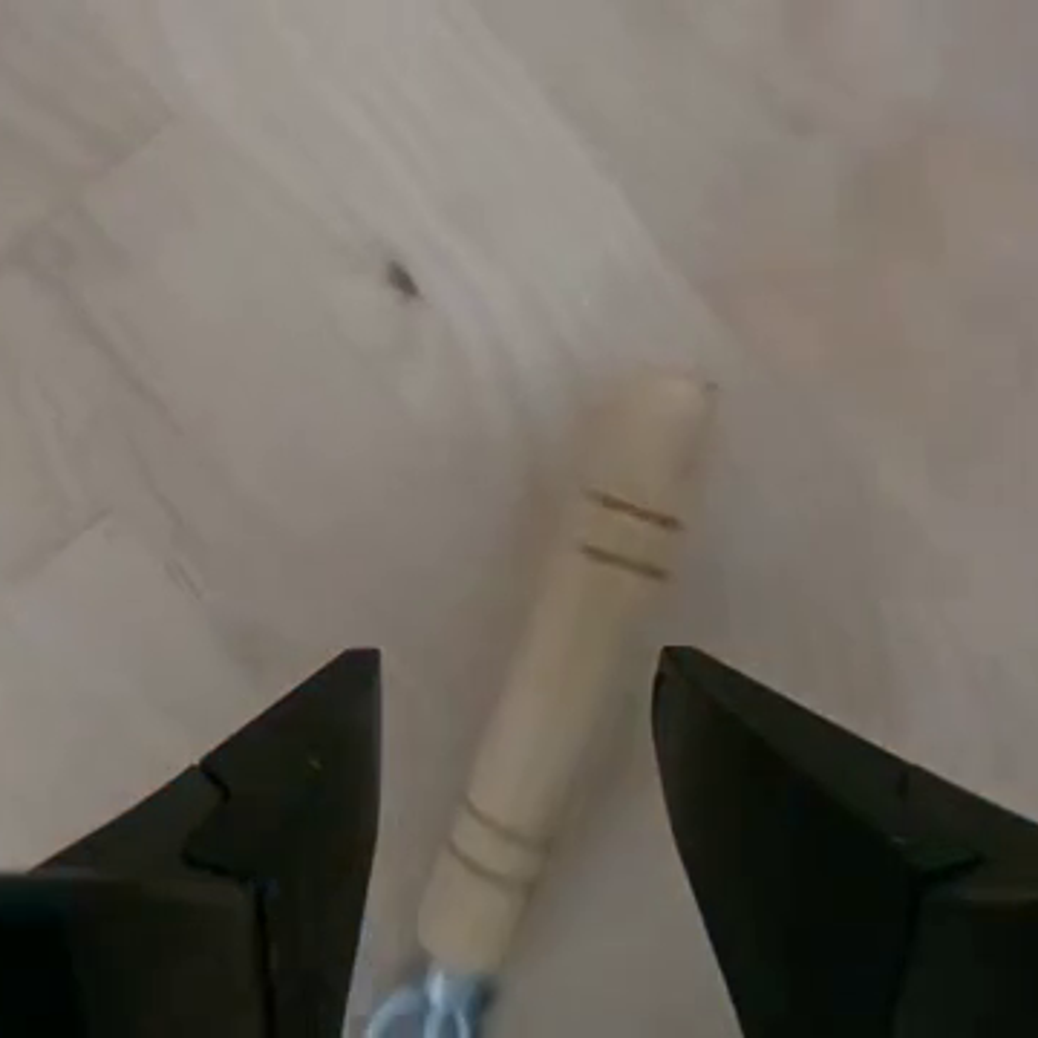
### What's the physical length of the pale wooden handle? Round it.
~10 cm

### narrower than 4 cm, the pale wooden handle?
yes

